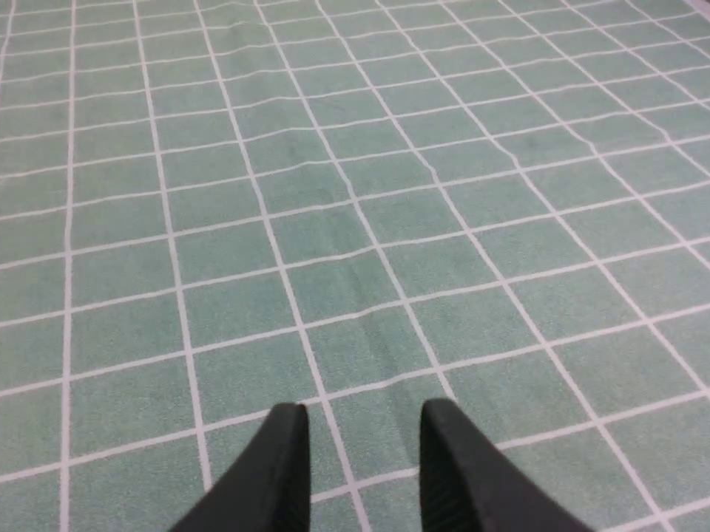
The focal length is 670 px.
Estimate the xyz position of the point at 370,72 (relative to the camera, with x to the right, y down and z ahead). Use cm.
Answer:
(1.0, -13.1, 45.9)

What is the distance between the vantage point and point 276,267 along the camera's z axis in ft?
1.036

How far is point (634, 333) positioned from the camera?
0.287m

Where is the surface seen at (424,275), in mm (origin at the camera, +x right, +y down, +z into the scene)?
(32, 5, 312)

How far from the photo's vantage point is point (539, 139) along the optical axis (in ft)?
1.303

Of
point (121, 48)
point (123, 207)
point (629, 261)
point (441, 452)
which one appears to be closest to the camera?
point (441, 452)

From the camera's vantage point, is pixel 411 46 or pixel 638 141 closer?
pixel 638 141

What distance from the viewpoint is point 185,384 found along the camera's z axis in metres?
0.266

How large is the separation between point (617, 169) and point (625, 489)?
0.199m

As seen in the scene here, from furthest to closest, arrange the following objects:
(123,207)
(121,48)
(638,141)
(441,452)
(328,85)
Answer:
1. (121,48)
2. (328,85)
3. (638,141)
4. (123,207)
5. (441,452)

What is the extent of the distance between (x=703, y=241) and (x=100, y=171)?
1.036 ft

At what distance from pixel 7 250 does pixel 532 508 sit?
31.1 centimetres

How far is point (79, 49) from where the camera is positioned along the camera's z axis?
1.585ft

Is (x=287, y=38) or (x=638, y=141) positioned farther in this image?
(x=287, y=38)

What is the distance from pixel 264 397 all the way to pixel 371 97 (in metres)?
0.241

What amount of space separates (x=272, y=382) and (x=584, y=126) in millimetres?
256

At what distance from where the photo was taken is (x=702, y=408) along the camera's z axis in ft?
0.850

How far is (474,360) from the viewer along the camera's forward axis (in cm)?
27.6

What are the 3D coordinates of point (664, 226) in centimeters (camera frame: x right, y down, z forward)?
(15.3, -2.0, 33.9)

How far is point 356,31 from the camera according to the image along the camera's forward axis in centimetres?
50.5

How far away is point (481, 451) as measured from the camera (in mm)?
96

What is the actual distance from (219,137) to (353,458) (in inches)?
9.01

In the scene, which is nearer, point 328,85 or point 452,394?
point 452,394
